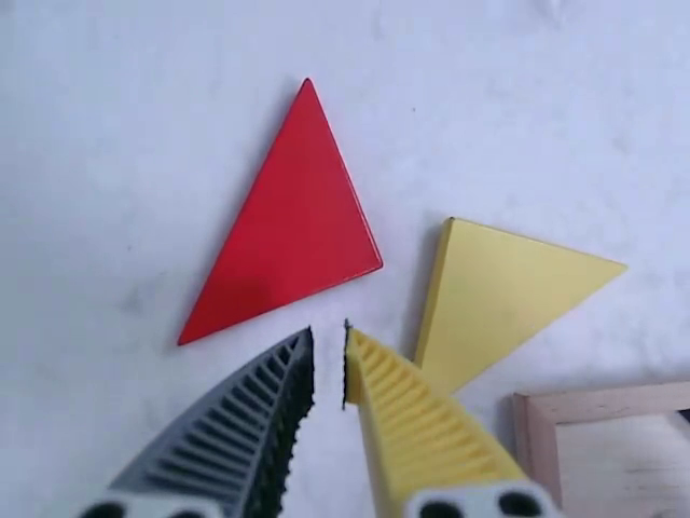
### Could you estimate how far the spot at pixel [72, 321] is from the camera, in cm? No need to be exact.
Its depth is about 14 centimeters.

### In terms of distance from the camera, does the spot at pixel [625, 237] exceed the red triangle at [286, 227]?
Yes.

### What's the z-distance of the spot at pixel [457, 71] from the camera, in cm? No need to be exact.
Roughly 17 centimeters from the viewpoint.

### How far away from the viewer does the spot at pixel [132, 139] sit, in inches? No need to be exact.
I'd say 6 inches.

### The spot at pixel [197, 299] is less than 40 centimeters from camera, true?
Yes.

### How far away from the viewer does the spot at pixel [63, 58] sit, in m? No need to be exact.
Roughly 0.15 meters.

